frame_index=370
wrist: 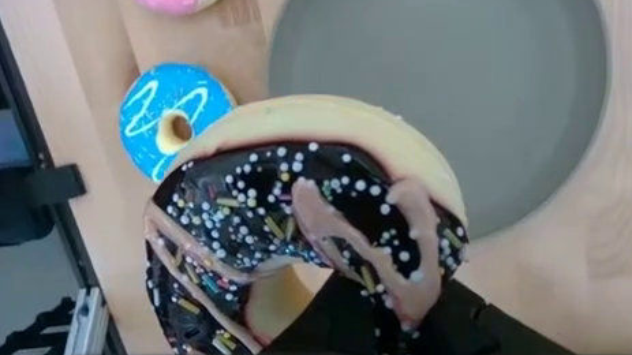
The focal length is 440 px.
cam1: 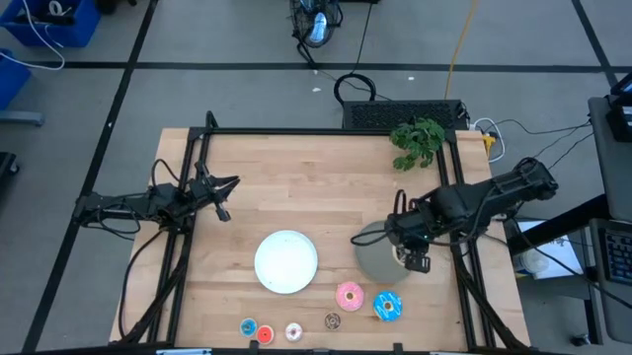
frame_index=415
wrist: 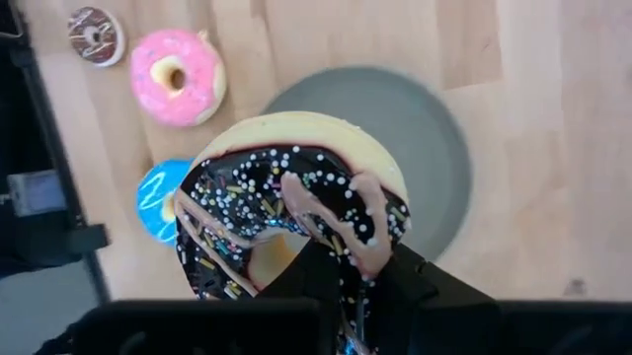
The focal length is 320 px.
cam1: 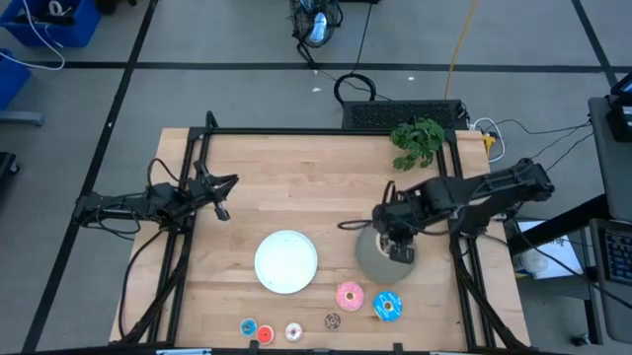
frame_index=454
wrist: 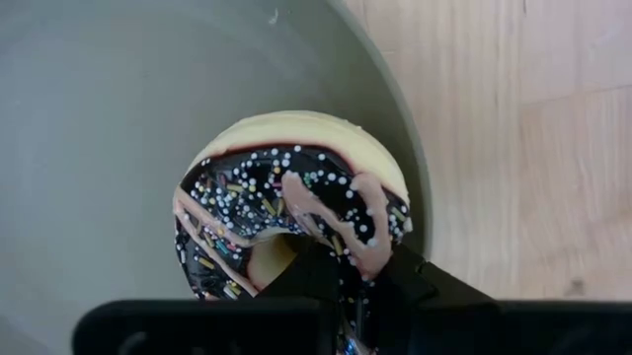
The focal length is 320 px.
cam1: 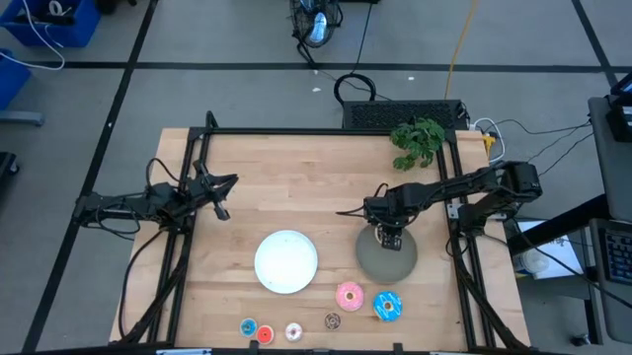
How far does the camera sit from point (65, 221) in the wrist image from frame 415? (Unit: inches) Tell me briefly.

Looks like 13.3 inches.

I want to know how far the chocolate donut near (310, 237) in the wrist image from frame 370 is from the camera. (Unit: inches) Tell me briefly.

Roughly 3.3 inches.

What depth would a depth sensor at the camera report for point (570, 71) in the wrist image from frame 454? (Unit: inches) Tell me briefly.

Close to 4.0 inches.

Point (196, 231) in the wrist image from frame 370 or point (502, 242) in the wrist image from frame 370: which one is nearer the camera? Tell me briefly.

Should be point (196, 231) in the wrist image from frame 370.

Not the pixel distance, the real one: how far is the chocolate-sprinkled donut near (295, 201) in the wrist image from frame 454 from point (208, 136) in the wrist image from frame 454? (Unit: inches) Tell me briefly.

1.9 inches or so.

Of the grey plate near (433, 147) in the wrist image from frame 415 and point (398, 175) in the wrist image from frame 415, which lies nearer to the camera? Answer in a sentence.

Point (398, 175) in the wrist image from frame 415 is the nearer one.

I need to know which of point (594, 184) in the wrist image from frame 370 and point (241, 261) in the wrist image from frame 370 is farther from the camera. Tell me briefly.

Looks like point (594, 184) in the wrist image from frame 370.

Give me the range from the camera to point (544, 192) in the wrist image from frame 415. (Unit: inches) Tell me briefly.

About 11.0 inches from the camera.

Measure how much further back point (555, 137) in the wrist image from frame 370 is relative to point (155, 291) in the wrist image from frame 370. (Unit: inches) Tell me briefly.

6.0 inches farther.

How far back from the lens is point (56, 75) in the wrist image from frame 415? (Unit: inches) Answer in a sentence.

It's about 12.1 inches away.

